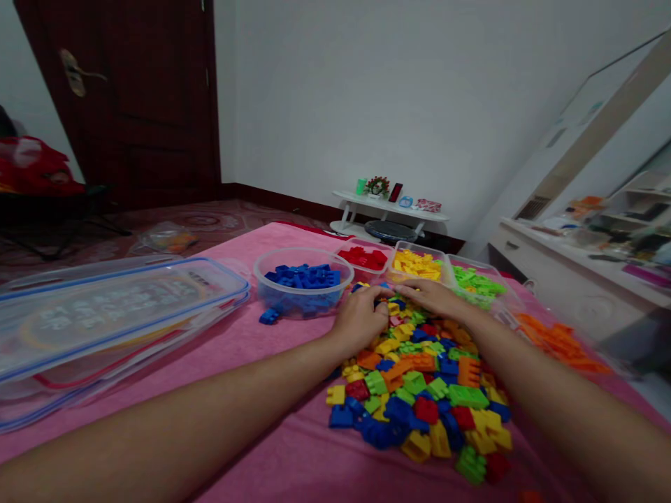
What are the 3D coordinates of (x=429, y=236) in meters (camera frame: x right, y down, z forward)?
(0.867, -0.188, 1.876)

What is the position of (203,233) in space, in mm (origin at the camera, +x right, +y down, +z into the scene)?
(-1080, -200, 1910)

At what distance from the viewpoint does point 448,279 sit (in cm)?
45.2

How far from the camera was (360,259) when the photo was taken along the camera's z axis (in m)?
0.478

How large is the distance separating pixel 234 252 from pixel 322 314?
0.275m

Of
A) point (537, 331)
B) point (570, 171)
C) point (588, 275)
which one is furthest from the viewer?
point (570, 171)

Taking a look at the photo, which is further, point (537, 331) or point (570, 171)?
point (570, 171)

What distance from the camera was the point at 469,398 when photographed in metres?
0.223

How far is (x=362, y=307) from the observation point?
0.281m

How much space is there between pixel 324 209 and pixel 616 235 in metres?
2.104

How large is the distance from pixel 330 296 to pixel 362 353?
126 mm

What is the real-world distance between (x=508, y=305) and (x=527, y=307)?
12.6 cm

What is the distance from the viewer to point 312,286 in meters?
0.374

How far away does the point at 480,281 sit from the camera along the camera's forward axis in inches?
19.21

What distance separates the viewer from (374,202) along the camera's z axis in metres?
1.869

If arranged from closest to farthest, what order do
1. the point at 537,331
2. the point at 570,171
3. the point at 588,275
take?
1. the point at 537,331
2. the point at 588,275
3. the point at 570,171

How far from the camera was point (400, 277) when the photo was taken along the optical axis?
18.74 inches

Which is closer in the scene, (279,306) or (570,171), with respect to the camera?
(279,306)

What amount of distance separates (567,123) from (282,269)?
1791mm

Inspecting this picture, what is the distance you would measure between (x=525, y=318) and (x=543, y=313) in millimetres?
203

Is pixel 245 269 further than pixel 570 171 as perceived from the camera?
No

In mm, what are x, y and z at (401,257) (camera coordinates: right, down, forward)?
(183, 22, 578)

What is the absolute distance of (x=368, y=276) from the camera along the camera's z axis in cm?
43.4
